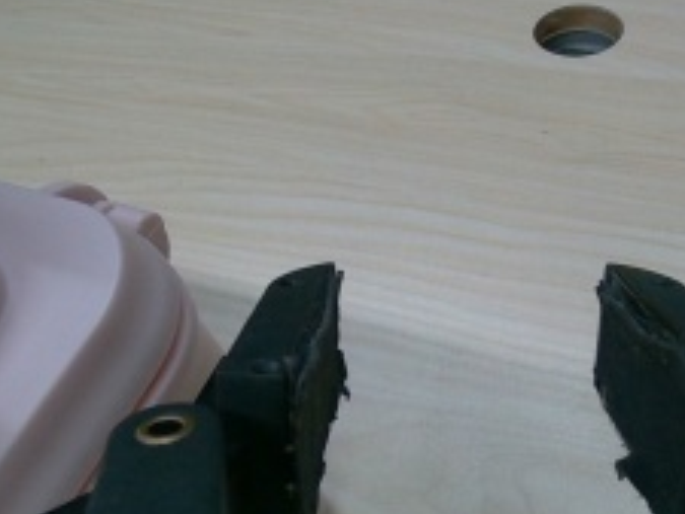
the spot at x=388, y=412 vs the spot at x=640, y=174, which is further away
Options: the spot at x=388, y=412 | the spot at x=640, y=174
the spot at x=640, y=174
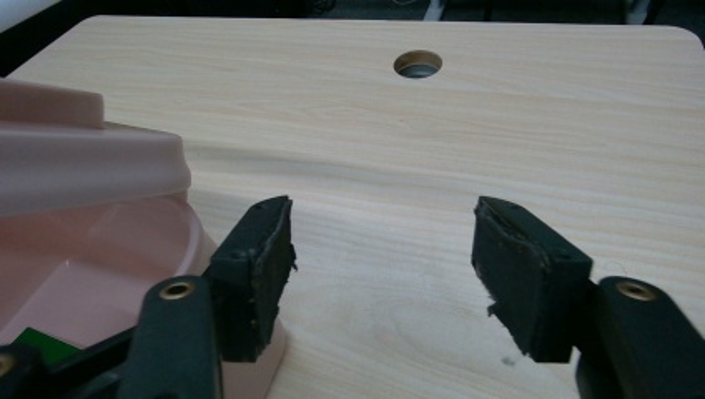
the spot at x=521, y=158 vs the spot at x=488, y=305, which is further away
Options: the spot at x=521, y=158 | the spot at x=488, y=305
the spot at x=521, y=158
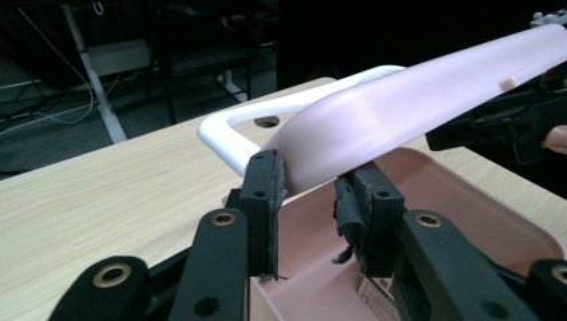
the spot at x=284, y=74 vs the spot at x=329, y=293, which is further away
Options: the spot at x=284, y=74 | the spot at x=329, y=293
the spot at x=284, y=74
